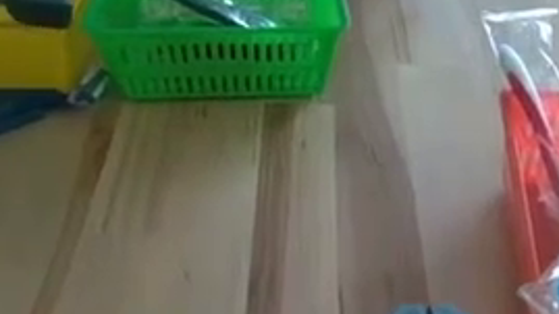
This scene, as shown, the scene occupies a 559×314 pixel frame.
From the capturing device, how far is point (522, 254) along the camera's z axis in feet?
0.988

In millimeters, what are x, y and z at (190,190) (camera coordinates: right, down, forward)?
(-48, 19, 384)

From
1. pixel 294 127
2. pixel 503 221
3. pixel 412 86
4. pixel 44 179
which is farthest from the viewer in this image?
pixel 412 86

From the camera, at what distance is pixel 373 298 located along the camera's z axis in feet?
1.056

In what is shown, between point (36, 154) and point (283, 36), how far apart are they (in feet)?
0.520

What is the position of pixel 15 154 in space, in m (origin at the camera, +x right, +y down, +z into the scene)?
(-0.150, 0.000, 0.411)

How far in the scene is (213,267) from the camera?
34.1 centimetres

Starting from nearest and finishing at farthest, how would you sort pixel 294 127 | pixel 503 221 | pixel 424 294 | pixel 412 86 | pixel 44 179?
1. pixel 424 294
2. pixel 503 221
3. pixel 44 179
4. pixel 294 127
5. pixel 412 86

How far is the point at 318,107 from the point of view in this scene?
440 mm

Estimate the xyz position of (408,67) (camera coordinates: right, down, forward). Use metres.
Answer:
(0.092, -0.063, 0.474)

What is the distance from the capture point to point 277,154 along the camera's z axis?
0.404m

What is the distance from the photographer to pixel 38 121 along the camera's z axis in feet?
1.425

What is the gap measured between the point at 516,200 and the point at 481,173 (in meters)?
0.085

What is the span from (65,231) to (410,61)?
25.8 cm

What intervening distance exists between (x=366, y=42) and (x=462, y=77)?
0.253 ft

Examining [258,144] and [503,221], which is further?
[258,144]

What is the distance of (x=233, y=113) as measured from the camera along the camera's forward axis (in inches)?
17.20

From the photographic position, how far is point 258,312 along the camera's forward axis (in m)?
0.318

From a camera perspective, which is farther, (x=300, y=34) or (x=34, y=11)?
(x=300, y=34)

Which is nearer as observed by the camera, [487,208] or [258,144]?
[487,208]

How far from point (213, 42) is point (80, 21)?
0.241ft

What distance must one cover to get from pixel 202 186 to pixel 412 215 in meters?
0.118

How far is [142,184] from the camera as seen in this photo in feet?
1.274
